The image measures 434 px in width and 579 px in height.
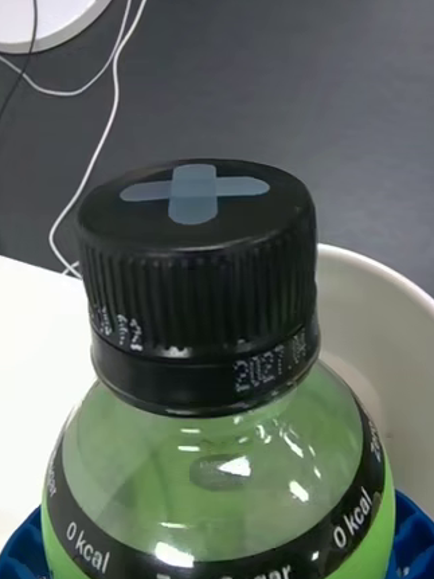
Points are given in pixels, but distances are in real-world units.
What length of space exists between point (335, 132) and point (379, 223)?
0.848ft

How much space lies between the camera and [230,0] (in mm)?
1462

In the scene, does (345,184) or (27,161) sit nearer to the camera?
(345,184)

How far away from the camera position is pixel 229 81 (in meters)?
1.400

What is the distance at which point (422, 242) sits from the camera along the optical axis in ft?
3.915

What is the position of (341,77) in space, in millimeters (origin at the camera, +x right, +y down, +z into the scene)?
(312, -528, 1335)

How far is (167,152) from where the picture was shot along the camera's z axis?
138.5cm

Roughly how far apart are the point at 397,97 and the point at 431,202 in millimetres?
283

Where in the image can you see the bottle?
(219,477)

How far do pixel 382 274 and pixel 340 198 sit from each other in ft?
3.434

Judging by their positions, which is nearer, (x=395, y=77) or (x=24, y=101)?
(x=395, y=77)

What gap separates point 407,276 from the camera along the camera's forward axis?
3.881 ft

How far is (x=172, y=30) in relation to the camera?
4.844ft

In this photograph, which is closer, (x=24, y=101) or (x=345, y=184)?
(x=345, y=184)

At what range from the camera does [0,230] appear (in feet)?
4.703

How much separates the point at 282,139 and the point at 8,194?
0.748m

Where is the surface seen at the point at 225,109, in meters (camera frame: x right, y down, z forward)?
(0.021, -0.461, 1.381)

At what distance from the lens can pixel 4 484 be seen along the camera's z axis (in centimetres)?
50.5
